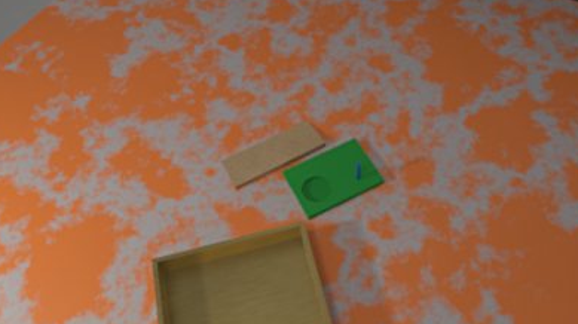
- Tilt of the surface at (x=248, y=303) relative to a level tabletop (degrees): 0 deg
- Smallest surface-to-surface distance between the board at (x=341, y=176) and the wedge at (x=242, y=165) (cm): 0.9 centimetres
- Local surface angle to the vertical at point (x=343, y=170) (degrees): 90 deg
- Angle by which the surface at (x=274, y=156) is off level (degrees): 10 deg
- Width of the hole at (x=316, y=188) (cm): 3.7 centimetres
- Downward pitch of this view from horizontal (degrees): 57 deg
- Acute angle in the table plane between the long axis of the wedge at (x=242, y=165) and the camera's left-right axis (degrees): 28 deg
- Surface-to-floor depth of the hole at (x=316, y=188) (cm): 0.6 centimetres
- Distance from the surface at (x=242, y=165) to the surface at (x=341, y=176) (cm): 12.9 centimetres
